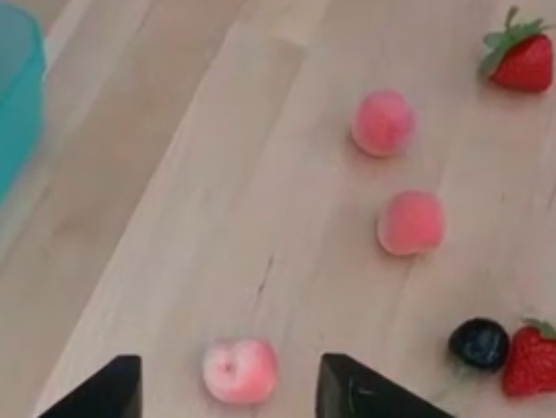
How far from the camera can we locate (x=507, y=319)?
351mm

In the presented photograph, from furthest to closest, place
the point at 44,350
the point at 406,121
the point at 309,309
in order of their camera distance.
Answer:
the point at 406,121 > the point at 309,309 > the point at 44,350

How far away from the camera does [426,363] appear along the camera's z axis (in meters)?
0.332

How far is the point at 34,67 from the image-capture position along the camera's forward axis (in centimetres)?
30.5

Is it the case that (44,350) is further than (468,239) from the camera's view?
No

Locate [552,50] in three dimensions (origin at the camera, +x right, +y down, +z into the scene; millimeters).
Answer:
(146, -84, 402)

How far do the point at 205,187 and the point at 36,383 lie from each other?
133mm

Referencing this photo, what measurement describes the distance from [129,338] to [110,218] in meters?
0.065

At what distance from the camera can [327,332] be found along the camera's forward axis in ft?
1.084

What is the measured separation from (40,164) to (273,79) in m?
0.140

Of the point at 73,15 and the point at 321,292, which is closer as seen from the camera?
the point at 321,292

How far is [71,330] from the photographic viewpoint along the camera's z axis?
306mm

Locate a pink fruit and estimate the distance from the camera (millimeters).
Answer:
[240, 371], 289 millimeters

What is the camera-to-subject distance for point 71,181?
34.2 cm

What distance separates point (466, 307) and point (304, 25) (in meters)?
0.187

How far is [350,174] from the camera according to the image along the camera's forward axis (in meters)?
0.373

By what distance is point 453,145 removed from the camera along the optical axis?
39.3 centimetres

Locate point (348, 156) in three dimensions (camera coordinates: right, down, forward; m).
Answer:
(0.036, -0.028, 0.379)
